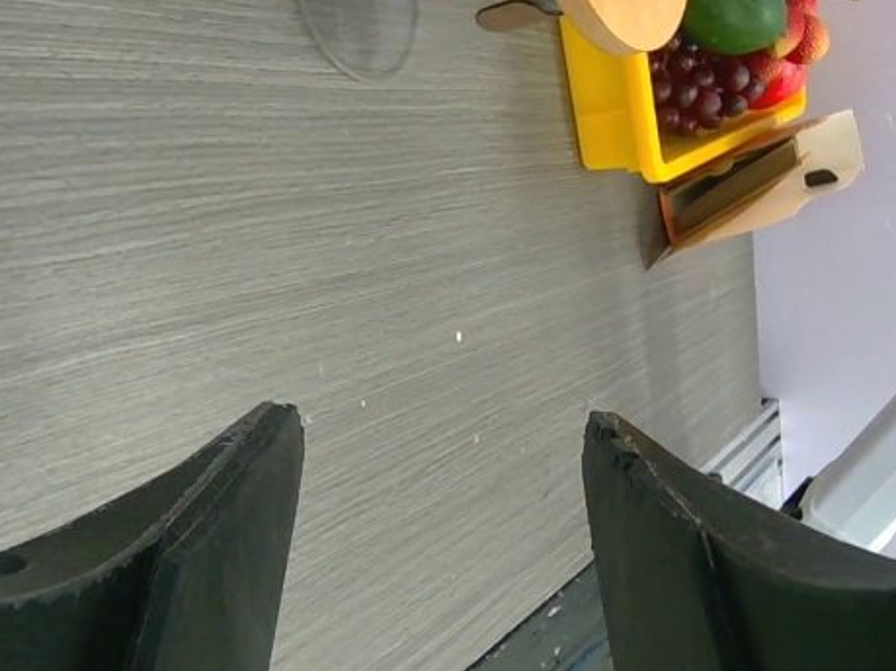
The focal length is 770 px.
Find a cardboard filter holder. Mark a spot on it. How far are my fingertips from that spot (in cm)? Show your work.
Where the fingertips would meet: at (439, 418), depth ≈ 14.9 cm
Cardboard filter holder: at (748, 192), depth ≈ 59.4 cm
Forward = object depth - fingertip depth = 59.4 - 14.9 = 44.5 cm
Right of the fingertips ≈ 23.0 cm
Down from the fingertips ≈ -12.1 cm
Total distance = √(forward² + right² + down²) = √(44.5² + 23.0² + (-12.1)²) = 51.5 cm
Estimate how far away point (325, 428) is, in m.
0.36
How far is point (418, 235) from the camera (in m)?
0.41
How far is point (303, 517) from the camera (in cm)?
34.7
